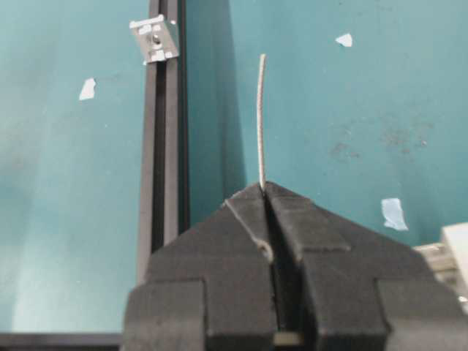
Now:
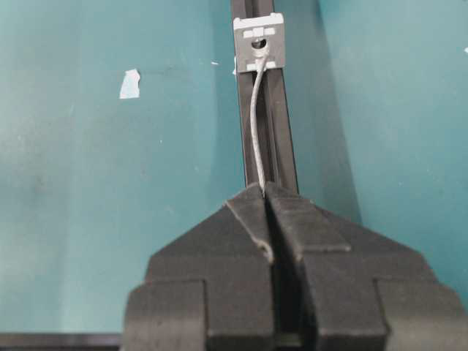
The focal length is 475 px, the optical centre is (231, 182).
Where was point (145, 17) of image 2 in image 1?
[103, 42]
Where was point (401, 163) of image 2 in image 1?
[280, 123]
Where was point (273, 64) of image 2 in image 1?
[170, 54]
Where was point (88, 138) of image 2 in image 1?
[55, 129]
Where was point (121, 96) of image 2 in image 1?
[80, 99]
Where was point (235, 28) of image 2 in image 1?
[132, 27]
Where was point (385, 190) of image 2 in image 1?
[266, 143]
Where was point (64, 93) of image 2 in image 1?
[41, 100]
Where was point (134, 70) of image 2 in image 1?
[92, 79]
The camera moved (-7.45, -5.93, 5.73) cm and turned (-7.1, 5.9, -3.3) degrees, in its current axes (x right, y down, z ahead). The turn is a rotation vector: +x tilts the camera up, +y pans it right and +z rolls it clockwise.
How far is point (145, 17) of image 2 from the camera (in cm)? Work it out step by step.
In image 1: (103, 42)
Lens distortion: small
With the camera's turn undone = (103, 42) rotated by (7.1, -5.9, 3.3) degrees = (52, -40)
Shift in x = 52 - 145 = -93 px
Pixels from centre = 52 - 231 = -179 px
Depth = (focal length * move right - pixels from centre * move ahead) / shift = (475 * (-7.45) - (-179) * 5.73) / (-93) = (-3538.75 - (-1025.67)) / (-93) = -2513.08 / (-93) = 27.0 cm
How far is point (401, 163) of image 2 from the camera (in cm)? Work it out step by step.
In image 1: (280, 123)
Lens distortion: small
With the camera's turn undone = (280, 123) rotated by (7.1, -5.9, 3.3) degrees = (237, 64)
Shift in x = 237 - 401 = -164 px
Pixels from centre = 237 - 231 = 6 px
Depth = (focal length * move right - pixels from centre * move ahead) / shift = (475 * (-7.45) - 6 * 5.73) / (-164) = (-3538.75 - 34.38) / (-164) = -3573.13 / (-164) = 21.8 cm
